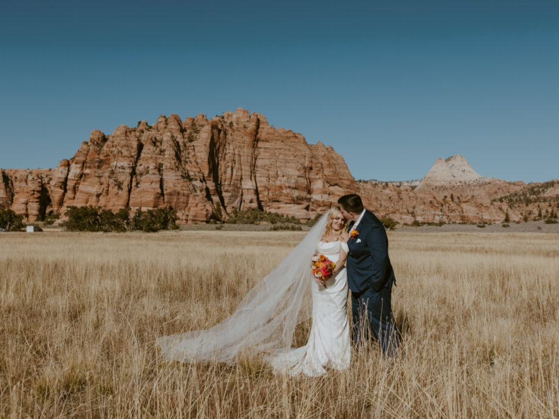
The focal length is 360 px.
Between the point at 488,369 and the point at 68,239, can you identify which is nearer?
the point at 488,369

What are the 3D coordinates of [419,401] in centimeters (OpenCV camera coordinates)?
(125, 172, 317)

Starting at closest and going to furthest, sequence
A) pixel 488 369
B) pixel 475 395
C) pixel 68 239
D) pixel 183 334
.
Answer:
pixel 475 395, pixel 488 369, pixel 183 334, pixel 68 239

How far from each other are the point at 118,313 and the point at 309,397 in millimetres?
4504

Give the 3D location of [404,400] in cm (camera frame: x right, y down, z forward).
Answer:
(109, 168, 312)

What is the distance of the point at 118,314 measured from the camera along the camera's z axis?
628 centimetres

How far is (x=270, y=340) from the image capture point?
4.69 metres

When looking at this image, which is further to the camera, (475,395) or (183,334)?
(183,334)

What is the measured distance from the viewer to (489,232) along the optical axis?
1879 inches

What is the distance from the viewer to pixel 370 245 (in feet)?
14.1

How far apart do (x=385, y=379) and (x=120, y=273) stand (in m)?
8.71

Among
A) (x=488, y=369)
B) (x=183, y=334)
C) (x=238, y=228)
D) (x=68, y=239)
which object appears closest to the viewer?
(x=488, y=369)

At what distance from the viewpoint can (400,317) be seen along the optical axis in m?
6.15

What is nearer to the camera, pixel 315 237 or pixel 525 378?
pixel 525 378

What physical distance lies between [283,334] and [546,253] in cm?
2022

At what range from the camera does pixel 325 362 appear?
4161 mm

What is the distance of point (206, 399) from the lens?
9.54 ft

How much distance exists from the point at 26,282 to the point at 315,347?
24.8 feet

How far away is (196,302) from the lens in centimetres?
735

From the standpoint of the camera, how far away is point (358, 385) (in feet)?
12.0

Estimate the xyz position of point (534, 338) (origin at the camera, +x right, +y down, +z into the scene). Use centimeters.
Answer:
(350, 178, 481)

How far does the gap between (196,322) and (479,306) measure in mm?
5259

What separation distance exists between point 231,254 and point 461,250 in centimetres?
1385
